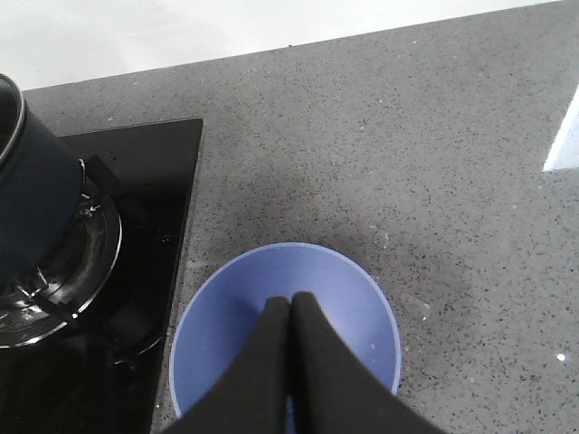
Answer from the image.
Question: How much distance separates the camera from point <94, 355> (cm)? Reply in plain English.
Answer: From the viewpoint of this photo, point <94, 355> is 37.9 centimetres away.

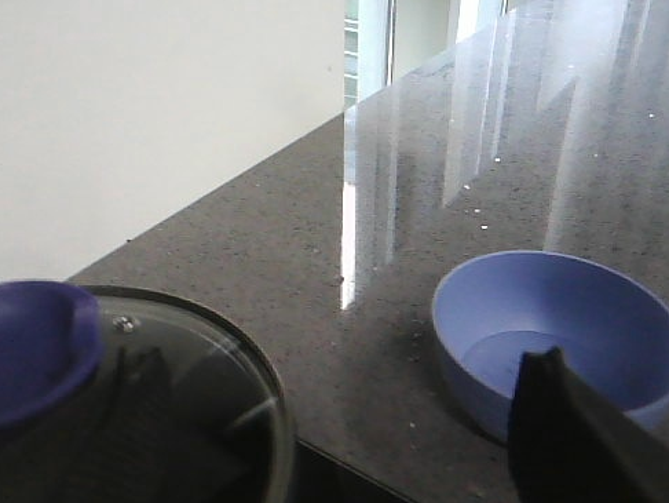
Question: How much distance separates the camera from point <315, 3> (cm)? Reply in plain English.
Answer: From the viewpoint of this photo, point <315, 3> is 72.4 centimetres away.

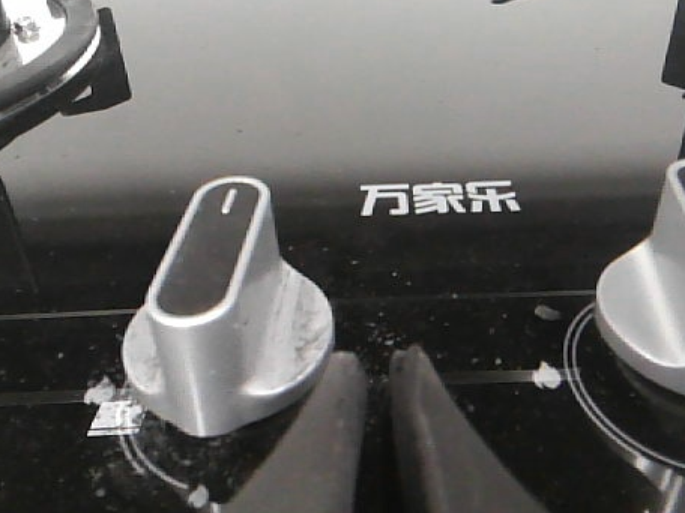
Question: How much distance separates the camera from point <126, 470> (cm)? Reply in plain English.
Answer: From the viewpoint of this photo, point <126, 470> is 15.5 centimetres away.

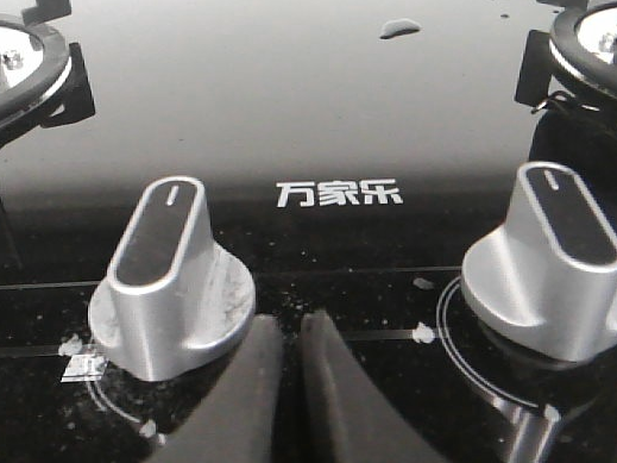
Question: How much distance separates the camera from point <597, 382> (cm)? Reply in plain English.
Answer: From the viewpoint of this photo, point <597, 382> is 15.7 centimetres away.

